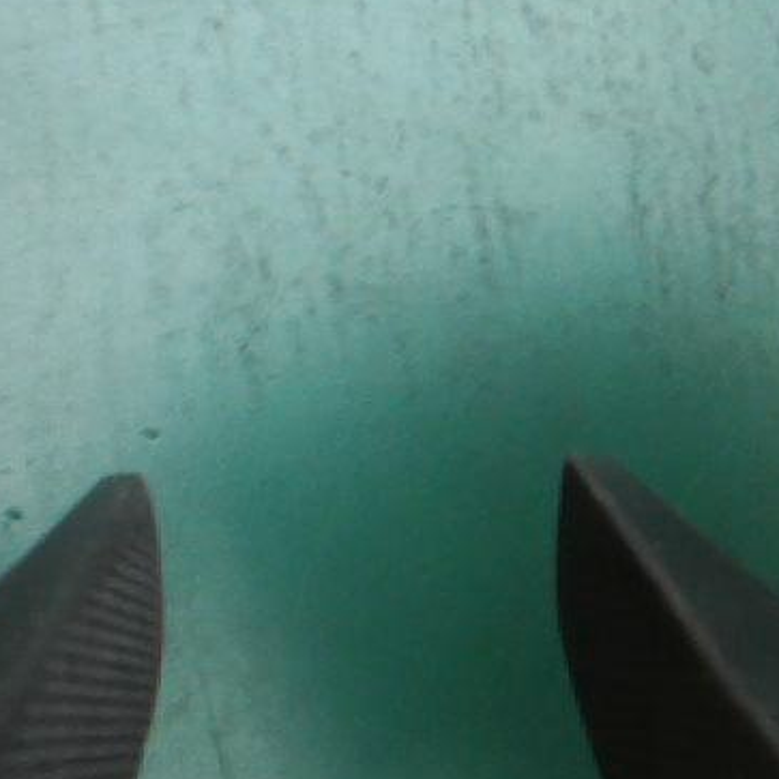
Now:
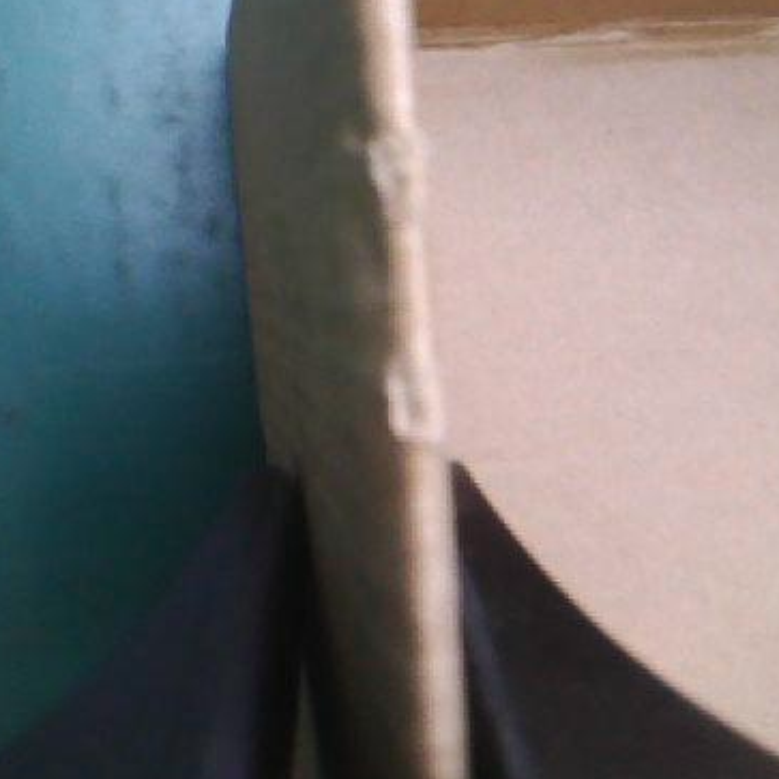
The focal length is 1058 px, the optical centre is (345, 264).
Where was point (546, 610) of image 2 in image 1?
on the gripper
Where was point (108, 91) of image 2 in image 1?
out of view
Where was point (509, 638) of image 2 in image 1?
on the gripper
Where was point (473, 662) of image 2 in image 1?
on the gripper
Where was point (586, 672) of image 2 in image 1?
on the gripper
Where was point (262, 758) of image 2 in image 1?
on the gripper
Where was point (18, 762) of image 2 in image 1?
on the gripper
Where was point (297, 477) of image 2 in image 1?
on the gripper
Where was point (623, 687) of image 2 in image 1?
on the gripper
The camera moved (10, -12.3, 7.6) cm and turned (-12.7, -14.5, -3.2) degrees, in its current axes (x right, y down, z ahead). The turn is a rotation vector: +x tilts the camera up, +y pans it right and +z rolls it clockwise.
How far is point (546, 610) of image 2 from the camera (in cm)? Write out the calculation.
In image 1: it moves with the camera, so can't triangulate
Estimated depth ~ 8.5 cm
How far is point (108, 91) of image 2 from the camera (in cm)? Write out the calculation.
In image 1: out of view, so can't triangulate
Estimated depth ~ 16.4 cm
